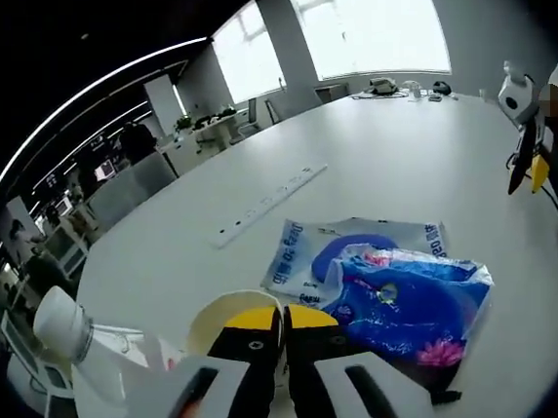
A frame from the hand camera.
depth check: the pale paper cup at <219, 314> vs the spot at <224, 174>, which is farther
spot at <224, 174>
Camera-to-long white power strip at <268, 204> range? I need it in cm. Number only.
38.7
What margin of depth does the white table at <393, 149> have over the flat blue-and-white packet at <300, 256>? I need it in cm. Number only.
18.3
Camera distance of the spot at <268, 64>? I need it in cm. Number only.
281.1
How far does the crumpled blue plastic bag at <408, 300> sit from the pale paper cup at <219, 314>? I need it in cm. Number only.
13.9
depth check: the crumpled blue plastic bag at <408, 300> beyond the spot at <380, 134>? Answer yes or no.
no
Which is nearer to us in this shot, the spot at <281, 49> or the spot at <306, 115>?
spot at <306, 115>
So how far away from us is the spot at <304, 291> in this picture? I need it in cm. Number only.
20.2
